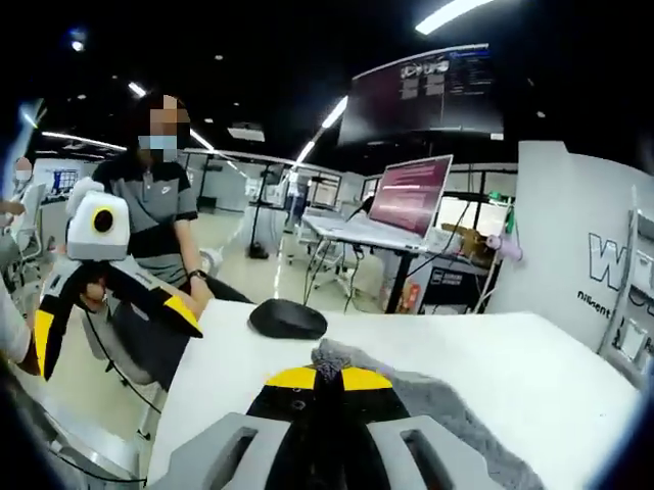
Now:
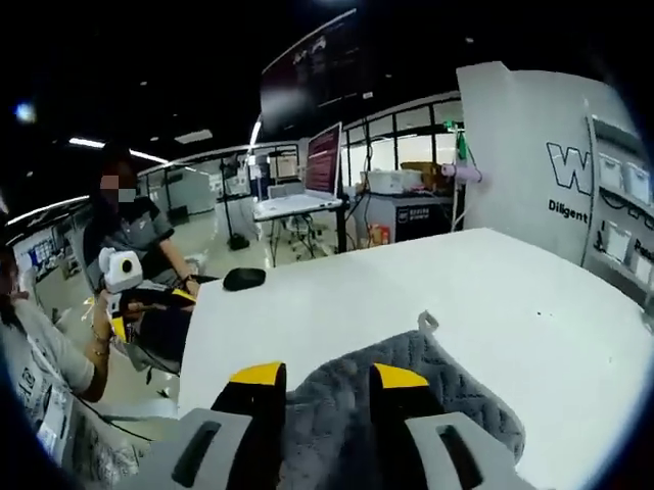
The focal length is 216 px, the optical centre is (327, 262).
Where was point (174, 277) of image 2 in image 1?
[177, 266]
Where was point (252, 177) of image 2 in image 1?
[289, 193]
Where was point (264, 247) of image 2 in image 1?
[279, 265]
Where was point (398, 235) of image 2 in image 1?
[426, 295]
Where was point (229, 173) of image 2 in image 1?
[271, 180]
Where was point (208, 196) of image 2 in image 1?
[241, 197]
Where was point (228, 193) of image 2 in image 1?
[263, 200]
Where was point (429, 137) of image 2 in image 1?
[473, 204]
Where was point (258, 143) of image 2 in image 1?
[304, 163]
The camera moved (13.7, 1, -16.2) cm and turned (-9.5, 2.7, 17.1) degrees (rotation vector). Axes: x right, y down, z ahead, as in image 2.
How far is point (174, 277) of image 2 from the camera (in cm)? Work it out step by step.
Same point in image 1: (177, 266)
Lens distortion: too large to triangulate
Depth ~ 72.0 cm
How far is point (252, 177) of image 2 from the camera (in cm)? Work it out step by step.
Same point in image 1: (289, 193)
Lens distortion: too large to triangulate
Depth ~ 536.0 cm
